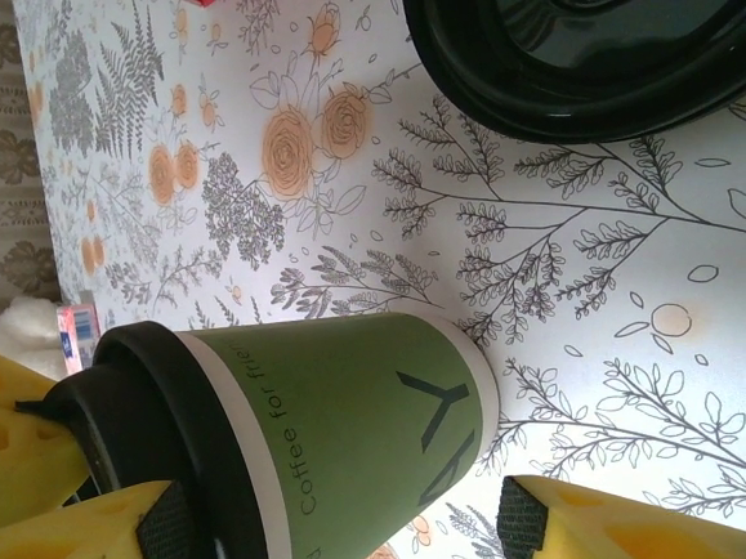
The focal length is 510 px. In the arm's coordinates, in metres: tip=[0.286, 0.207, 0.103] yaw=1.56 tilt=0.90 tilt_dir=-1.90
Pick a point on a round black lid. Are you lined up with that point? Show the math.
Round black lid: pixel (570, 71)
Going straight down, the gripper lands at: (574, 385)
Error right in the image ≈ 0.003 m
Error up in the image ≈ 0.084 m
Image right, in the arm's axes = (cos(yaw), sin(yaw)) = (cos(1.56), sin(1.56)) = (0.011, 1.000)
Image up, in the arm's axes = (-sin(yaw), cos(yaw)) = (-1.000, 0.011)
Move = error right · image right + error up · image up = 0.003 · (0.011, 1.000) + 0.084 · (-1.000, 0.011) = (-0.084, 0.004) m
New position = tip + move = (0.286, 0.207) + (-0.084, 0.004) = (0.202, 0.211) m
Distance to move = √((-0.084)² + 0.004²) = 0.084 m
Lined up (within 0.02 m)? 0.084 ≥ 0.02, so no
